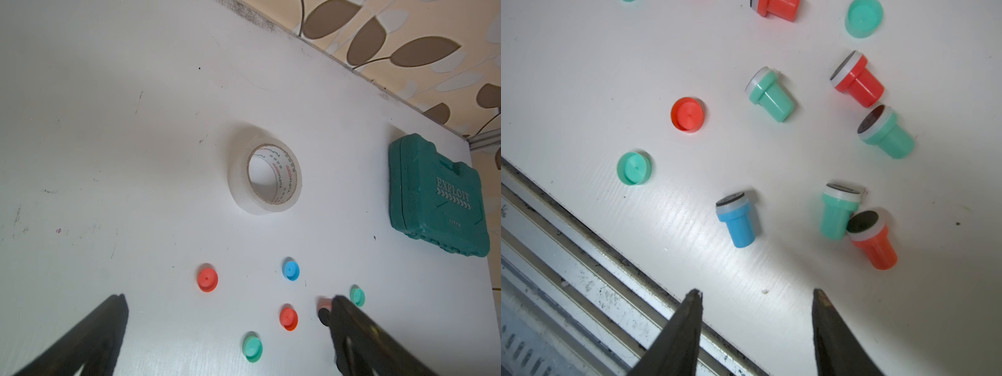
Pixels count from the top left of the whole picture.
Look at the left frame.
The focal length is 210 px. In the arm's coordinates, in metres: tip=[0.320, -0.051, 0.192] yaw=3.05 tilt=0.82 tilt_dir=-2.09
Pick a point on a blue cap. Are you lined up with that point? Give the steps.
Blue cap: pixel (290, 269)
Where the gripper would land, going straight down: (168, 269)
Error right in the picture: about 0.178 m
Error up in the picture: about -0.006 m
Picture right, in the arm's axes = (cos(yaw), sin(yaw)) = (cos(3.05), sin(3.05)) = (-0.996, 0.091)
Picture up, in the arm's axes = (-sin(yaw), cos(yaw)) = (-0.091, -0.996)
Move = error right * picture right + error up * picture up = 0.178 * (-0.996, 0.091) + (-0.006) * (-0.091, -0.996) = (-0.177, 0.022) m
Target = tip + move = (0.320, -0.051) + (-0.177, 0.022) = (0.143, -0.029) m
Distance to move = sqrt((-0.177)^2 + 0.022^2) = 0.178 m
Lined up (within 0.02 m)? 0.178 >= 0.02, so no
